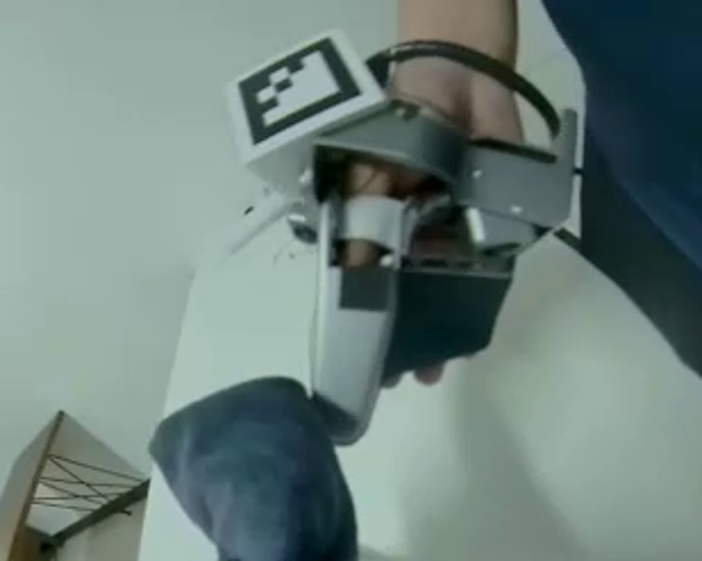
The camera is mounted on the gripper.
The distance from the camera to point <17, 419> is 100.7 centimetres.
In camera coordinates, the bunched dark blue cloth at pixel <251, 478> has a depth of 8.9 centimetres.
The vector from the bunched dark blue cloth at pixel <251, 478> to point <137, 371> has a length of 131.9 centimetres.
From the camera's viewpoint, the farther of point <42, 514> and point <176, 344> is point <42, 514>.
